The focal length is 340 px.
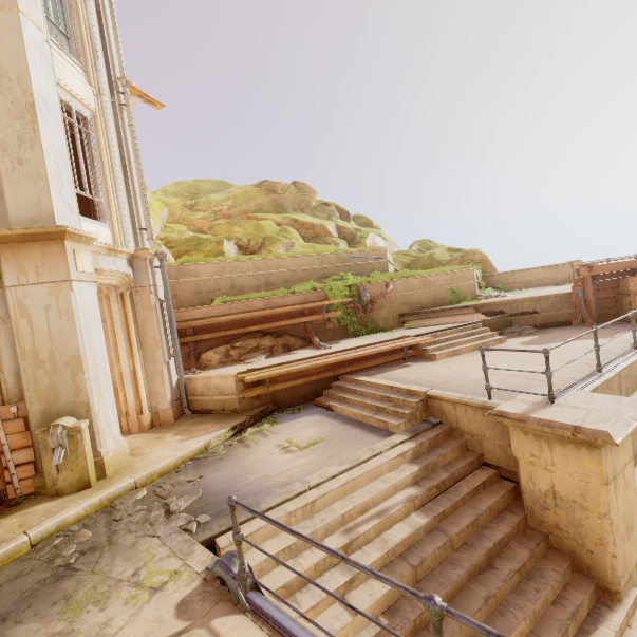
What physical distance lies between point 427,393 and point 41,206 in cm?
814

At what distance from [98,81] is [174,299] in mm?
6167

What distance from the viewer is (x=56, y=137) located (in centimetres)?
622

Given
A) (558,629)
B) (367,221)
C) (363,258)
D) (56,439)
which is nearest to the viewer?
(558,629)

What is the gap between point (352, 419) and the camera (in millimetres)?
7807

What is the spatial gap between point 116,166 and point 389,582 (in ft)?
32.3

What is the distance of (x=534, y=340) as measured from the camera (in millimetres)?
10850

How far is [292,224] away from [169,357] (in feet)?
50.5

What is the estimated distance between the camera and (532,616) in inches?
169

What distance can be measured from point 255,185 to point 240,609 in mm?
26456

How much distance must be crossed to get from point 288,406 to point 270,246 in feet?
32.9

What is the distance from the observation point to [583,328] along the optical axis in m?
11.7

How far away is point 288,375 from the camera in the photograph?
30.5 feet

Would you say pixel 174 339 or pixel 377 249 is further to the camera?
pixel 377 249

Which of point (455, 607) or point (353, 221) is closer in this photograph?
point (455, 607)

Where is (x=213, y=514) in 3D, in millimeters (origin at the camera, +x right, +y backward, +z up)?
(-1507, -4888, -2815)

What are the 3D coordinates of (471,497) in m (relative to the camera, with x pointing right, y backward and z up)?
(2.51, -5.65, -2.92)

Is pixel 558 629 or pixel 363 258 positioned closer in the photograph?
pixel 558 629

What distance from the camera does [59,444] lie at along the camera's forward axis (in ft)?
18.0

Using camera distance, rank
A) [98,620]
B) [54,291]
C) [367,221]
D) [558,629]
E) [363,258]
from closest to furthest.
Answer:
1. [98,620]
2. [558,629]
3. [54,291]
4. [363,258]
5. [367,221]

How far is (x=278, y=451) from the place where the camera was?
263 inches

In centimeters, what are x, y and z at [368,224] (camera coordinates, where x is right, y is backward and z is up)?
(418, -2851, 800)

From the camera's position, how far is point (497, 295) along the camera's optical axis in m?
15.0
